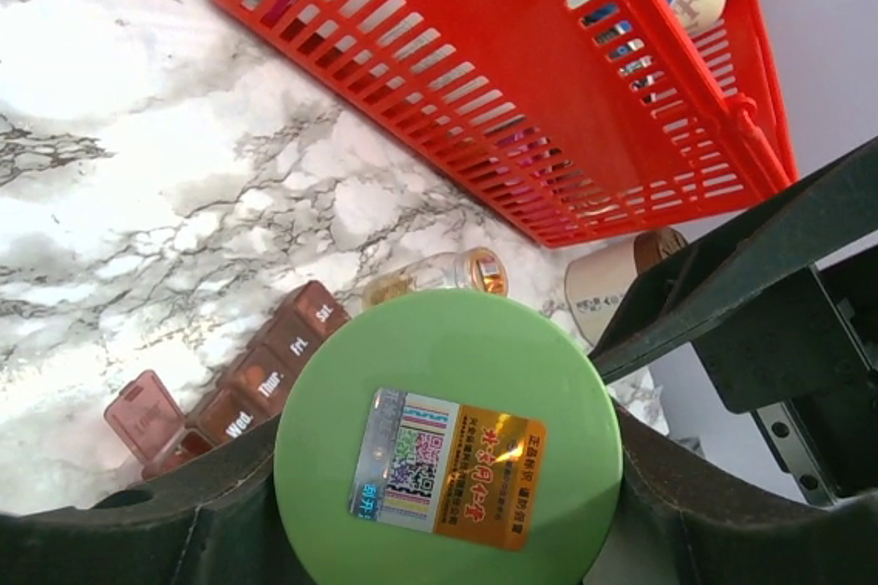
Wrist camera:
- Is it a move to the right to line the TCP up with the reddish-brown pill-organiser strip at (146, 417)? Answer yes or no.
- no
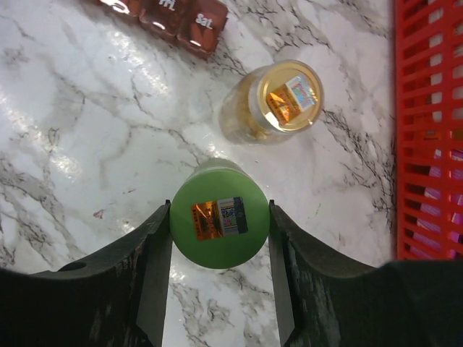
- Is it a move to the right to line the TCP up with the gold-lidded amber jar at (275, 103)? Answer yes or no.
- yes
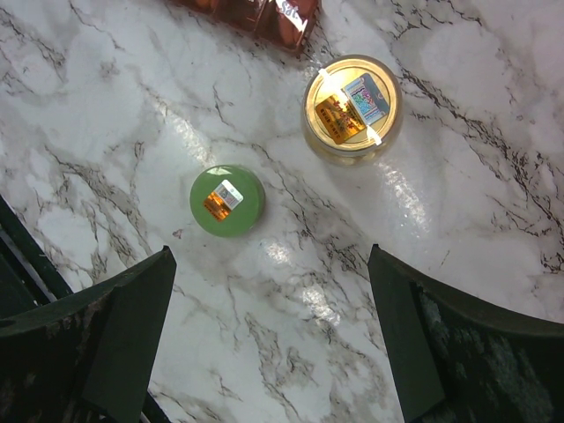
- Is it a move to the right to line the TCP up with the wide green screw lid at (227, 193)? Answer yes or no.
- no
